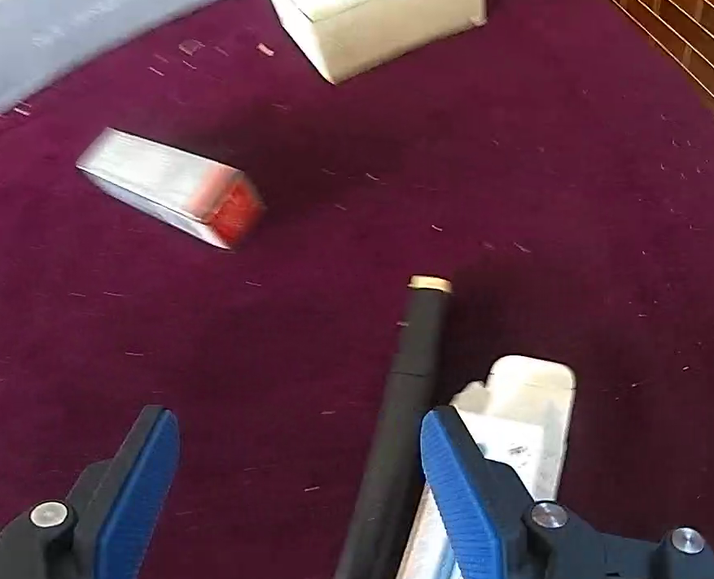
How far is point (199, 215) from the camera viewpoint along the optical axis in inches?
7.34

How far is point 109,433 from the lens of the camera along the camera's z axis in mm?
180

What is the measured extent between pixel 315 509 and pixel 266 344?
6.4cm

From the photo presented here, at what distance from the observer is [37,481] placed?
6.93 inches

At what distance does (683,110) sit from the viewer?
0.189m

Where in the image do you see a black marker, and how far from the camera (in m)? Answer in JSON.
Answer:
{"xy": [388, 489], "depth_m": 0.140}

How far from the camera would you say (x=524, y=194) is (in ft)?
0.626

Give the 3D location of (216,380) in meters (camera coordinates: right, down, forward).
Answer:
(-0.052, 0.034, 0.183)

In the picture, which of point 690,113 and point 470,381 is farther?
point 690,113

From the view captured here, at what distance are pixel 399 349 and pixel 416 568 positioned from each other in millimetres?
69

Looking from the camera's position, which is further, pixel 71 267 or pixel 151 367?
pixel 71 267

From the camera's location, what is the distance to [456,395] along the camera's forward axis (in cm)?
16.1

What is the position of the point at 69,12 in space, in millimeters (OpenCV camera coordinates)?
(-194, -196, 269)

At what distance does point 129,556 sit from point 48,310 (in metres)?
0.189

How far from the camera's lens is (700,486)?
12.8 cm

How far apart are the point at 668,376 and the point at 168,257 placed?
20.8 centimetres

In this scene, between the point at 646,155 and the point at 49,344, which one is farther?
the point at 49,344

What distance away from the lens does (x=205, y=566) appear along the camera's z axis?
0.150 m
